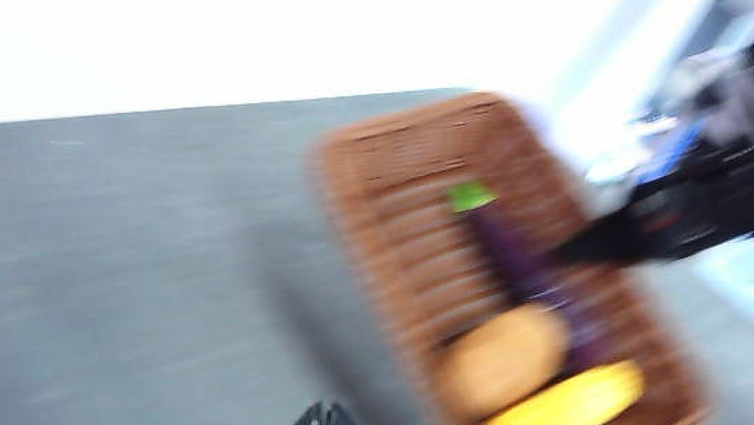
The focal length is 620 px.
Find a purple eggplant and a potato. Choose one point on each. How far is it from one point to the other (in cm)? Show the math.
Purple eggplant: at (526, 273), depth ≈ 48.3 cm
Potato: at (511, 355), depth ≈ 42.3 cm
Difference across the image ≈ 6.5 cm
Depth difference = 48.3 - 42.3 = 6.0 cm
Distance = sqrt(difference across the image^2 + depth difference^2) = sqrt(6.5^2 + 6.0^2) = 8.8 cm
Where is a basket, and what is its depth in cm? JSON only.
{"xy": [392, 167], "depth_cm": 52.6}
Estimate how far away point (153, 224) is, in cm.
65.4
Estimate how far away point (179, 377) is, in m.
0.535
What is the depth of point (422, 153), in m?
0.532
